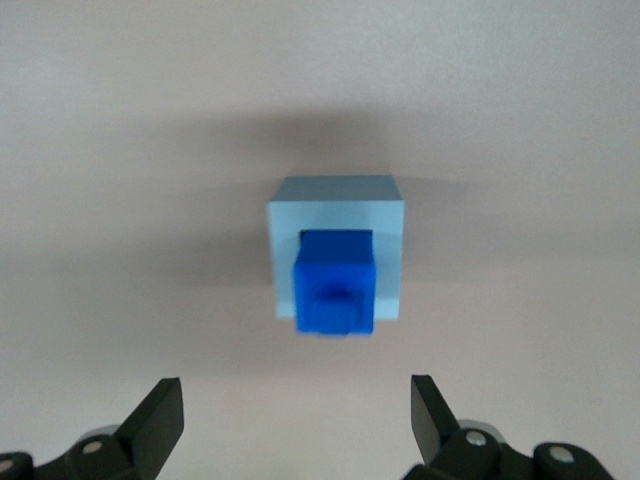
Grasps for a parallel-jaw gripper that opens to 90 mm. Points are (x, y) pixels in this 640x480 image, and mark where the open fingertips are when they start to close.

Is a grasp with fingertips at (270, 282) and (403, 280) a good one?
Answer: Yes

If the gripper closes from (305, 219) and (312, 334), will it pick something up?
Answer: Yes

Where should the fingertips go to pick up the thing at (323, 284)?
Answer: [[268, 269], [403, 294]]

